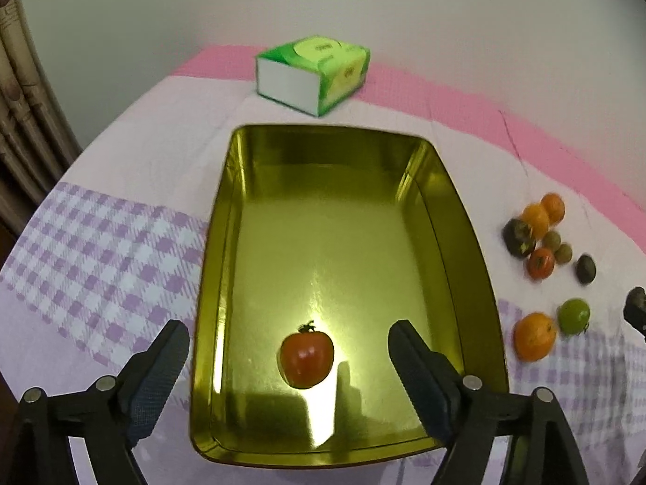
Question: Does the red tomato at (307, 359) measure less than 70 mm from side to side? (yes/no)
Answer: yes

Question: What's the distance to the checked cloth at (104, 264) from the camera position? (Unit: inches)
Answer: 8.1 in

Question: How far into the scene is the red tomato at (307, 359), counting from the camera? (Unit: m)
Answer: 0.149 m

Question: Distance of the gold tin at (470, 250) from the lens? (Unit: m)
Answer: 0.173 m

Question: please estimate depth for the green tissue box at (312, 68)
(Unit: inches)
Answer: 10.6 in

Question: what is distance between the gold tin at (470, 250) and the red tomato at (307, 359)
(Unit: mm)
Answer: 133 mm

